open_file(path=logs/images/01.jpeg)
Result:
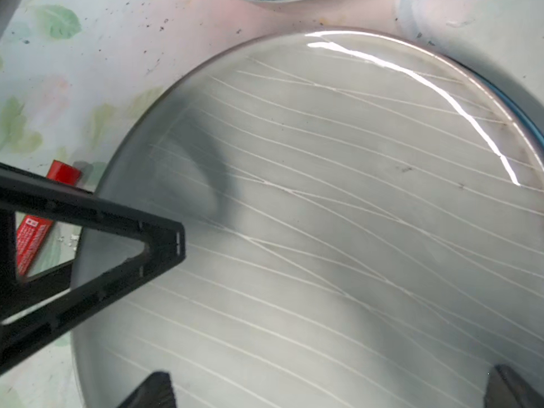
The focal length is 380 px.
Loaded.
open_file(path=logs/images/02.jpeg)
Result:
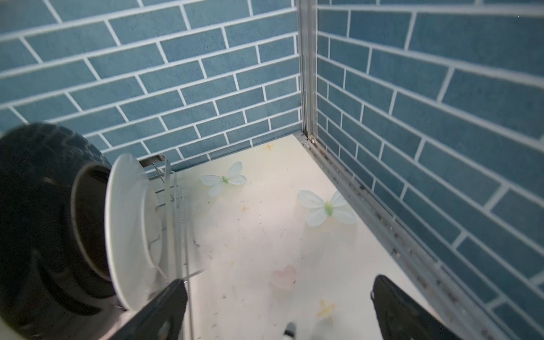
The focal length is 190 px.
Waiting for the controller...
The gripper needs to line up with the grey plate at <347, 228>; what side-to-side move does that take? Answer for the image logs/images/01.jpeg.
Right: 1.4 centimeters

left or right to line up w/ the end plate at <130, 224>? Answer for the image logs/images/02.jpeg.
Left

